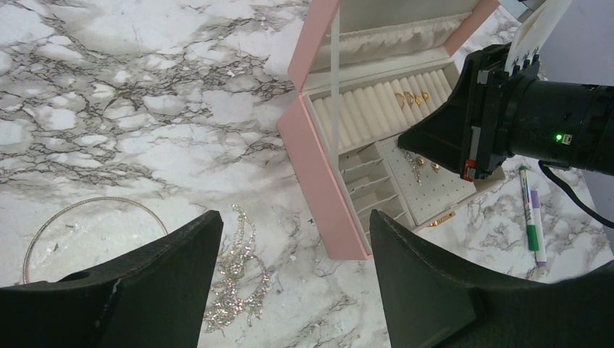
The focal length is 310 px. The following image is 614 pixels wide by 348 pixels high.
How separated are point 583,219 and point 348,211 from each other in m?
0.553

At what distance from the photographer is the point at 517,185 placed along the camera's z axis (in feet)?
1.712

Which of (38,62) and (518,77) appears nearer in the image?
(518,77)

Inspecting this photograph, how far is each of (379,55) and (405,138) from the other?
0.096 meters

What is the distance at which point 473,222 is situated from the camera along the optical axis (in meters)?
0.464

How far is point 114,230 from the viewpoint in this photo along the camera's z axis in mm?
286

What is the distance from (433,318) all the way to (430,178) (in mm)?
289

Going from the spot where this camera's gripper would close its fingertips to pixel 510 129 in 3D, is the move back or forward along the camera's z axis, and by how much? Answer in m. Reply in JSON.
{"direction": "forward", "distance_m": 0.078}

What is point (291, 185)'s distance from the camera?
363mm

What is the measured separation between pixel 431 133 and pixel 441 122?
0.016 m

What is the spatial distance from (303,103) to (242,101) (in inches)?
3.73

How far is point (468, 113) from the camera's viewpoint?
24.6 cm

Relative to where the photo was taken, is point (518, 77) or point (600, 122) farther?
point (518, 77)

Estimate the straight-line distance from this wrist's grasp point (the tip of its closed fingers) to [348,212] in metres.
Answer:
0.153

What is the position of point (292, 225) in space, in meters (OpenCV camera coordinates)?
(-0.019, 0.054, 0.354)

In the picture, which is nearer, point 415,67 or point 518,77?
point 518,77

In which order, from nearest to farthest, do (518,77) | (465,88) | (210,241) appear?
(210,241)
(518,77)
(465,88)

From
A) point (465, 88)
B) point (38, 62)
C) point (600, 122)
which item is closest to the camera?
point (600, 122)

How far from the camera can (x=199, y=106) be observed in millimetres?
341

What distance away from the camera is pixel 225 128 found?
34.8 centimetres

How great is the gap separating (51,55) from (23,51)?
2.1 cm

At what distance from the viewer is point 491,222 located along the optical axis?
480 mm

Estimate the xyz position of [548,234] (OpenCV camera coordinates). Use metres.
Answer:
(0.406, 0.096, 0.527)

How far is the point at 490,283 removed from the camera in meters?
0.063

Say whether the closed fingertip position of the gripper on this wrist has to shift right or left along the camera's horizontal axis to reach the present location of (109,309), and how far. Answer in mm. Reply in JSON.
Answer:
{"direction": "left", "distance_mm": 35}

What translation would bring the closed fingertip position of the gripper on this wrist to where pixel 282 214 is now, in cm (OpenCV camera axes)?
(-2.4, 2.2, 20.2)

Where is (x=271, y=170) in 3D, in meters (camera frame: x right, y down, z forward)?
(-0.044, -0.009, 0.358)
